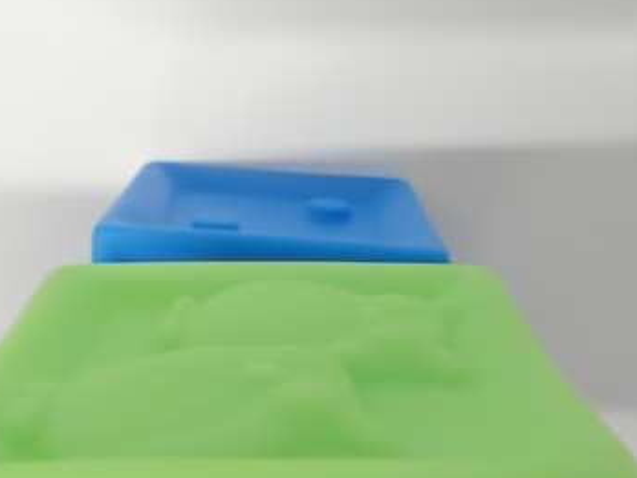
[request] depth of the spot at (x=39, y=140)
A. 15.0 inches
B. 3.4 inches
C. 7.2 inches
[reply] C
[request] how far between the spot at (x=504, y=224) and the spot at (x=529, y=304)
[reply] 0.7 inches.
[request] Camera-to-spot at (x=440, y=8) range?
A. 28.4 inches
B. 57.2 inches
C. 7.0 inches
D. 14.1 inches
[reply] C
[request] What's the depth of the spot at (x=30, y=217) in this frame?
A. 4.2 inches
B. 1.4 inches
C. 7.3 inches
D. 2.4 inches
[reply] C
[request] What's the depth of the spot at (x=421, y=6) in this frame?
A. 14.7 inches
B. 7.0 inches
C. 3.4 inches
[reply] B
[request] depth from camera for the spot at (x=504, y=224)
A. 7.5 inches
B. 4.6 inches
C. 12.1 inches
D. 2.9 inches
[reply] A
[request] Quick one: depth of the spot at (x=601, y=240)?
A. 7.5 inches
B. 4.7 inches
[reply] A
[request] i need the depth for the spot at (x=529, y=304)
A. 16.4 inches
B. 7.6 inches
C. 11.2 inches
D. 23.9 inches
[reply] B
